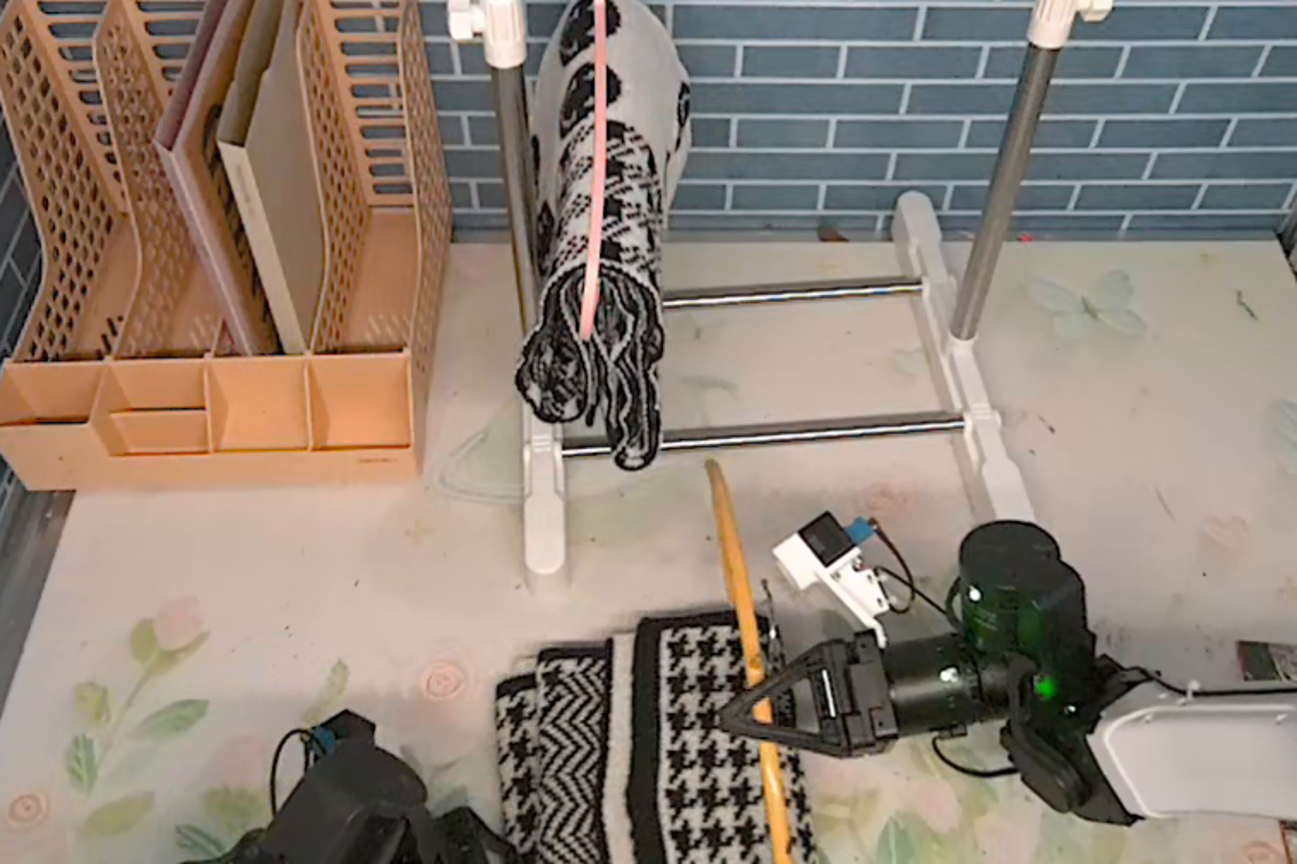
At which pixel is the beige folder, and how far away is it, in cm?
(273, 168), 89.6 cm
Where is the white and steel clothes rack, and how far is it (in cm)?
(980, 420), 105.2 cm
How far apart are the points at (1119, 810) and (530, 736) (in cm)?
39.6
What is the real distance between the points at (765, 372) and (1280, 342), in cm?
47.9
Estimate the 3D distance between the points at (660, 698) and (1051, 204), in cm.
65.7
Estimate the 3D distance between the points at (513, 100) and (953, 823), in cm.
58.4
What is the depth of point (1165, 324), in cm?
118.7
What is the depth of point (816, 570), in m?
0.796
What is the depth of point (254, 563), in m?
1.009
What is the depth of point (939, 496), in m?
1.052
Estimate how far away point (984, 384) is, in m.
1.086
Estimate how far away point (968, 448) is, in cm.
104.7
